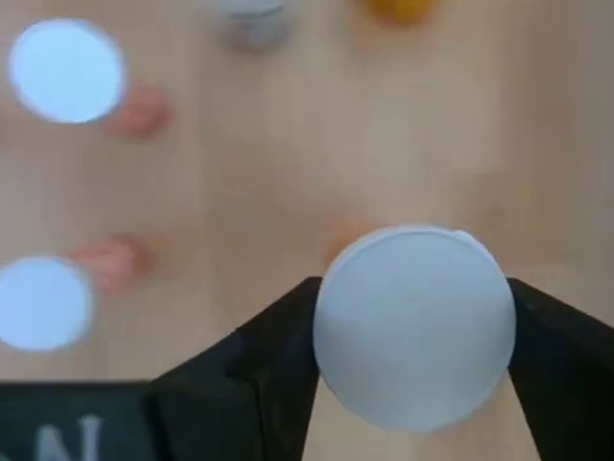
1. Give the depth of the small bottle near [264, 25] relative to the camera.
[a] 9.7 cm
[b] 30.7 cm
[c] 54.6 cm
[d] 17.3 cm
d
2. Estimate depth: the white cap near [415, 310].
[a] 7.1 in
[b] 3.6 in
b
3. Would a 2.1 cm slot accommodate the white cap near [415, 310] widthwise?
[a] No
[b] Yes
a
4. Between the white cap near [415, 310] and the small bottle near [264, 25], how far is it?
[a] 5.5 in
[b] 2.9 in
a
